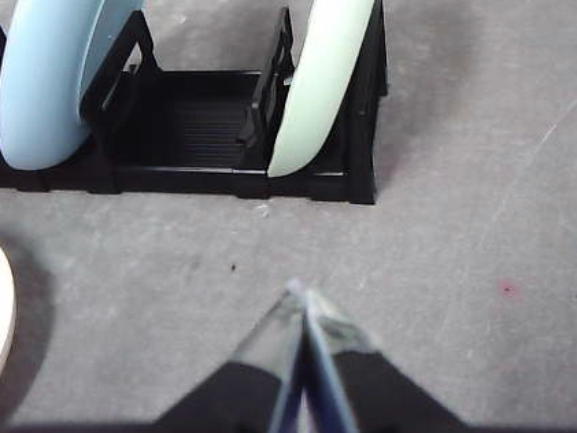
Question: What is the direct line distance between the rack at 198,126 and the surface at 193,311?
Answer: approx 6.1 inches

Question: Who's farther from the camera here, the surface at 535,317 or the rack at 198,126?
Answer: Probably the rack at 198,126.

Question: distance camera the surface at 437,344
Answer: I'd estimate 12.9 inches.

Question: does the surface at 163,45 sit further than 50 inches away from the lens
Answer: no

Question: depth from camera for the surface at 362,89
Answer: Approximately 13.6 inches.

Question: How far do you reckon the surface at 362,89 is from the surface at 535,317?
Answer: Approximately 6.1 inches.

